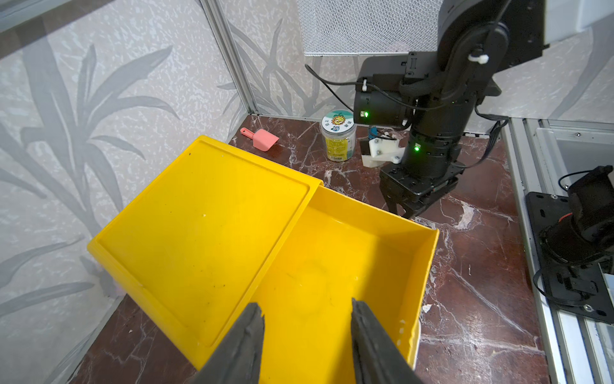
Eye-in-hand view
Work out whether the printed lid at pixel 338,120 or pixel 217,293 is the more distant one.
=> The printed lid at pixel 338,120
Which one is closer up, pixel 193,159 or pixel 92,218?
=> Pixel 193,159
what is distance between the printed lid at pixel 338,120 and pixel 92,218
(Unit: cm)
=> Roughly 52.9 centimetres
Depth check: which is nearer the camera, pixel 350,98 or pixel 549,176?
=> Pixel 549,176
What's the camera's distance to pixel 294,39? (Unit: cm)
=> Roughly 56.5 centimetres
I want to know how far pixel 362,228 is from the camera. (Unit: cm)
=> Roughly 27.1 centimetres
